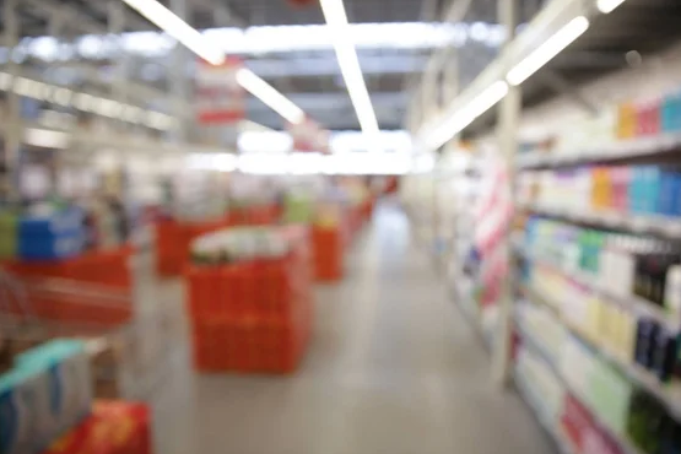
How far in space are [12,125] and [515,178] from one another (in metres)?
6.26

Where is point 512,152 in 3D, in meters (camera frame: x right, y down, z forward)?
(1.48, -0.64, 4.10)

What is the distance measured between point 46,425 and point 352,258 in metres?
9.45

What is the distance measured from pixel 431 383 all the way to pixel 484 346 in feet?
4.10

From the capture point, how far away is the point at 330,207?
10320mm

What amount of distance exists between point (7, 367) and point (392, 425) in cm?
278

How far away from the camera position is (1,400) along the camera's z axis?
6.74ft

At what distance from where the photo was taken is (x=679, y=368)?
2122mm

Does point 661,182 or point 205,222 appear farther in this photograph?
point 205,222

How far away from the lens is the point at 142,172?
577 inches

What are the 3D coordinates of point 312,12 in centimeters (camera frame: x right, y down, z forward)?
(-52, -397, 886)

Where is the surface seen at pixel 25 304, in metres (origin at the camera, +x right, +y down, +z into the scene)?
(-3.08, 0.76, 4.74)

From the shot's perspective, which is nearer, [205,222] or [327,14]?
[327,14]

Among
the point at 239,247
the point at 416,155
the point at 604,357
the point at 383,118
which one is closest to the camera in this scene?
the point at 604,357

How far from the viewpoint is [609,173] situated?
2.85 metres

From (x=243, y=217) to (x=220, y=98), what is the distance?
4470 millimetres

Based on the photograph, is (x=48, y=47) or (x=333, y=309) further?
(x=48, y=47)

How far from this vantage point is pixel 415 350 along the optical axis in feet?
17.3

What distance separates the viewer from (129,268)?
6620 mm

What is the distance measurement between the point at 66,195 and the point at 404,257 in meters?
7.67

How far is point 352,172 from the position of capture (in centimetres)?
3151

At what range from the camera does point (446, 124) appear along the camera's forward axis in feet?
26.1

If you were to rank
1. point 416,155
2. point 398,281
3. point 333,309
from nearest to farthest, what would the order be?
point 333,309 → point 398,281 → point 416,155
